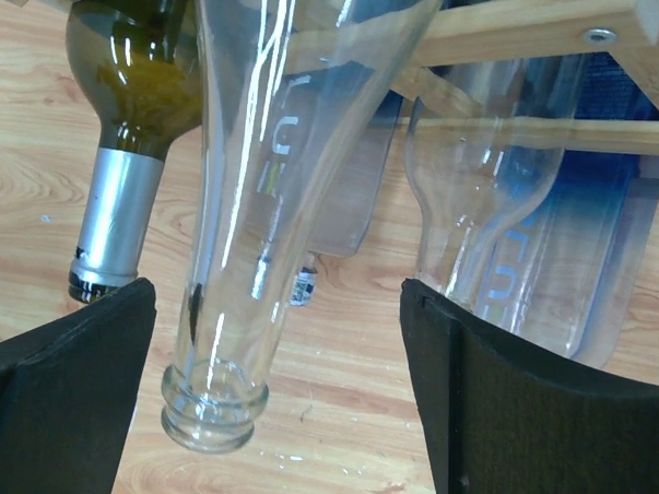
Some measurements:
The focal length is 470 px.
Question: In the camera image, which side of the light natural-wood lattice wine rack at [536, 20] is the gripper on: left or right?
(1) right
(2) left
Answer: 2

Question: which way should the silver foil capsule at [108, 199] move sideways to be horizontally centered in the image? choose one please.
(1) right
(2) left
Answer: 1

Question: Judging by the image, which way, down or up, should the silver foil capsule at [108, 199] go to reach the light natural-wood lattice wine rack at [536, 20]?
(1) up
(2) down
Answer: 1

